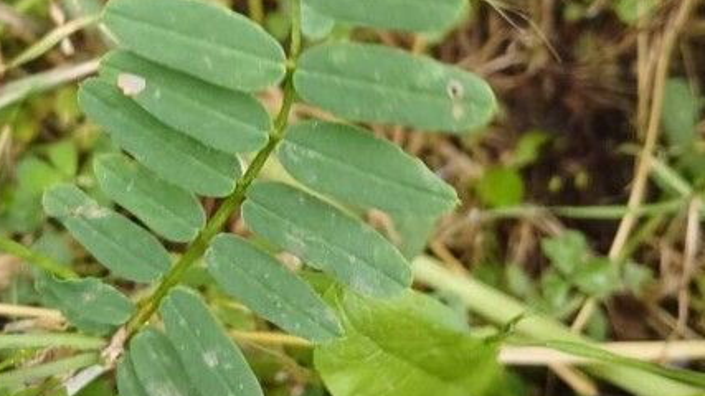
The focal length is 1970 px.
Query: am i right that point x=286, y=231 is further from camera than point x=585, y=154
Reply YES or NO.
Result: NO.
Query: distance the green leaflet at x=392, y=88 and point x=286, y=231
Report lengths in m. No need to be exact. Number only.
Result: 0.02
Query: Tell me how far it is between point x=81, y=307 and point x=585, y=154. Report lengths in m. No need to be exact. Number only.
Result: 0.09
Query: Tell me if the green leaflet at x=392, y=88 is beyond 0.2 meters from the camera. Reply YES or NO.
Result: NO.
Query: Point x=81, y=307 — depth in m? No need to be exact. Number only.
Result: 0.19
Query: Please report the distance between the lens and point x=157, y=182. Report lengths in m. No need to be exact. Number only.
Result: 0.19
